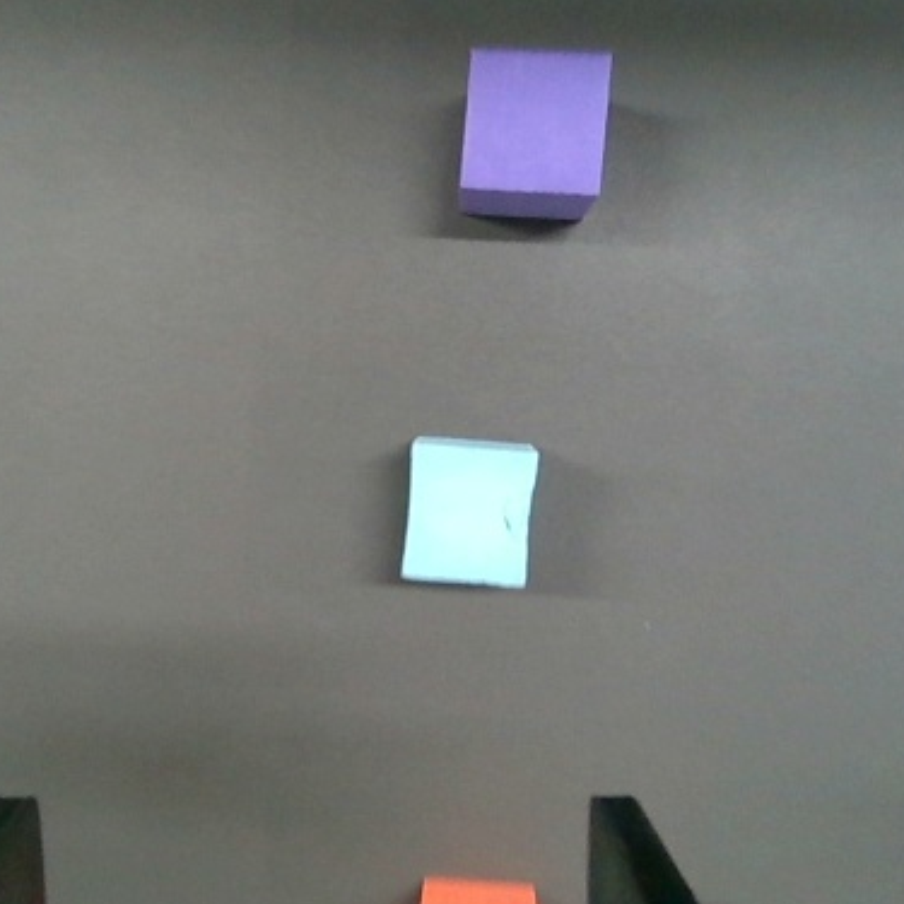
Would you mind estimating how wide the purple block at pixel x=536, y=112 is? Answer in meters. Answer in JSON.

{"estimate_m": 0.060}

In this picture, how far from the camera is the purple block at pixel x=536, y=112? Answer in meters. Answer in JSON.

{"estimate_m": 0.404}

